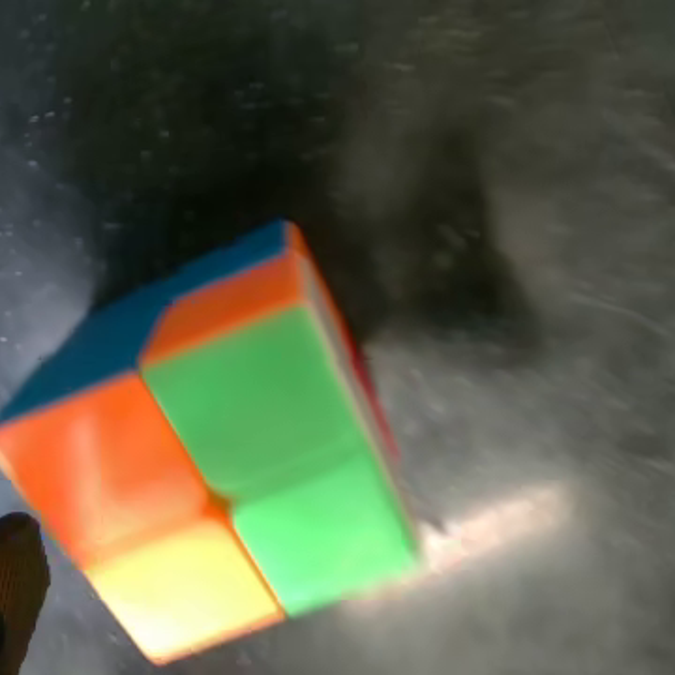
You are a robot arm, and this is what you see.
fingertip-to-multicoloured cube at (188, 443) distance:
29 mm
